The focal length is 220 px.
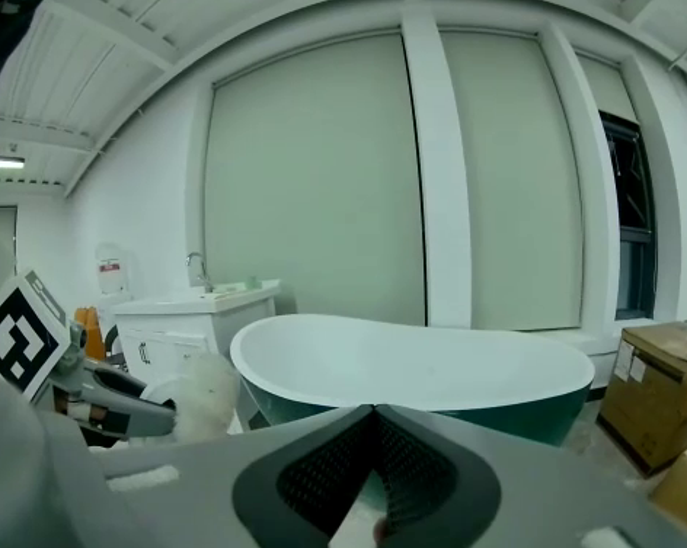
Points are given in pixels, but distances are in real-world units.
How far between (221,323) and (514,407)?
0.98 m

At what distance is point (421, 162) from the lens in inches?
40.55

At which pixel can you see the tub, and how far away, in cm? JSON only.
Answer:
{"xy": [418, 355], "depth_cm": 90.5}

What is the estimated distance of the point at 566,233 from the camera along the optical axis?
2.855 feet

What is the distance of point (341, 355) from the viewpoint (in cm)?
96.6

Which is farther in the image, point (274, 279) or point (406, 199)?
point (274, 279)

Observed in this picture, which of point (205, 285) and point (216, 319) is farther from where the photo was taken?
point (205, 285)

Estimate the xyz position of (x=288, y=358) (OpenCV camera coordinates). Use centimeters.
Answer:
(-22.5, 33.3, 84.5)

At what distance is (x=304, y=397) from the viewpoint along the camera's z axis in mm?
410

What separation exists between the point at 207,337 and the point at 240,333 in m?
0.19

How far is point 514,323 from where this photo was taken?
988mm

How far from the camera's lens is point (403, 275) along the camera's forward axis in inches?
45.91

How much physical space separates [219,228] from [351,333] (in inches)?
46.94

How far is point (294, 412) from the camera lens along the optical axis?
0.41m

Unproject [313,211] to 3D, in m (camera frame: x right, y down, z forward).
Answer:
(-0.176, -0.363, 1.284)

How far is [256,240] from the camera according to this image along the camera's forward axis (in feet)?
4.60

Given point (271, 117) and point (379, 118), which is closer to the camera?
point (379, 118)

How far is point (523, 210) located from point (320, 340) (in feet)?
4.13
